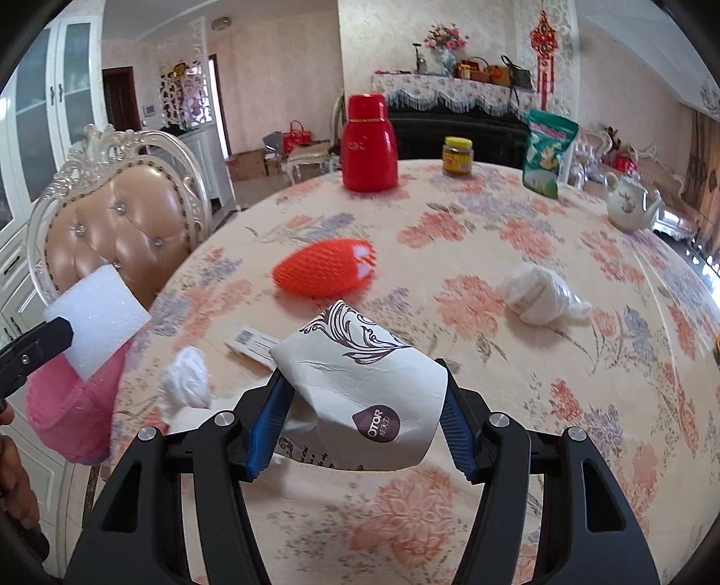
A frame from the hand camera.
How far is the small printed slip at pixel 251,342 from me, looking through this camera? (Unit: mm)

270 millimeters.

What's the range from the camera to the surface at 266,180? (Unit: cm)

343.4 centimeters.

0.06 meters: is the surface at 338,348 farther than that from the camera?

Yes.

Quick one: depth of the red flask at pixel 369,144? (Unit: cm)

54.5 centimeters.

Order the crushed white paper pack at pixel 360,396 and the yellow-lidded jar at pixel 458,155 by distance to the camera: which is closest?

The crushed white paper pack.

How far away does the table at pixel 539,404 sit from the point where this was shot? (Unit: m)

0.210 meters.

